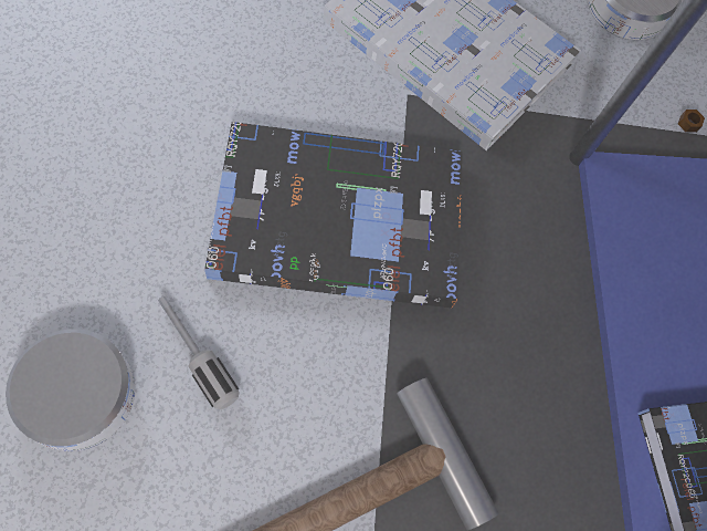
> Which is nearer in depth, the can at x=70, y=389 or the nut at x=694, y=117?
the can
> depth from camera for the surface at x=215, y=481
517 mm
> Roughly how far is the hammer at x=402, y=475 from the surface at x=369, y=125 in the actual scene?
314 mm
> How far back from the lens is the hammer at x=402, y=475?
508 mm
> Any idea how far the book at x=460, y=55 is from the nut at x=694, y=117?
236 mm
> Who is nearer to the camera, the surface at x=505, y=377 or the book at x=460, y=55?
the surface at x=505, y=377
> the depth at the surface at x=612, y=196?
632 mm
